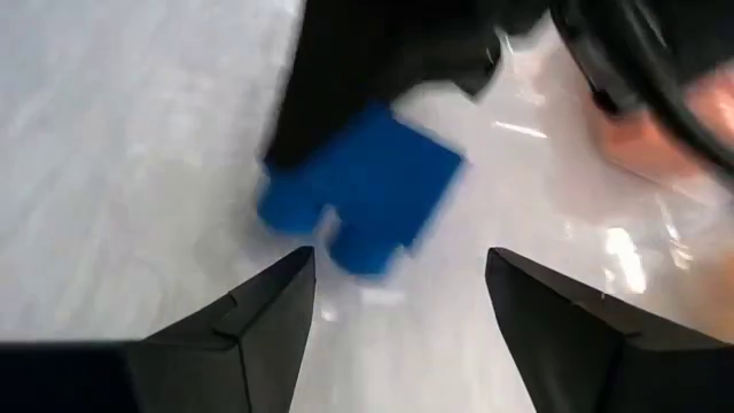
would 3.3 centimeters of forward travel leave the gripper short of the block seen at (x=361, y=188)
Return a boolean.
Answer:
False
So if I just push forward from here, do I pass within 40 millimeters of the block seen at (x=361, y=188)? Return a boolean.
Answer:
True
